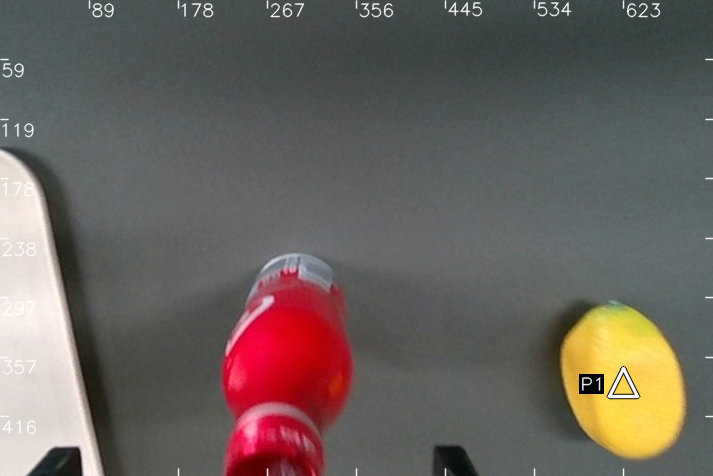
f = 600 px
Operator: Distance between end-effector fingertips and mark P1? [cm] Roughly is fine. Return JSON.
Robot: {"result_cm": 22}
